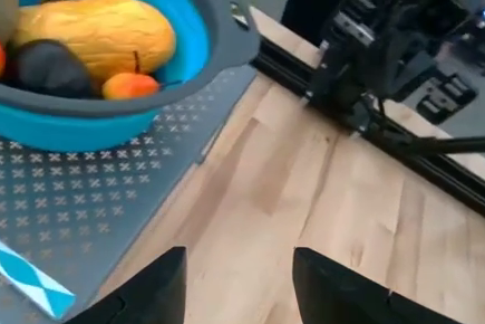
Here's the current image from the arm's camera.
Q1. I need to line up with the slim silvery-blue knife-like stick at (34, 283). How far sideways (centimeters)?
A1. Left by 10.1 cm

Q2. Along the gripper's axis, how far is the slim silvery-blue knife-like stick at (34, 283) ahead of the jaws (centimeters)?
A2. 6.3 cm

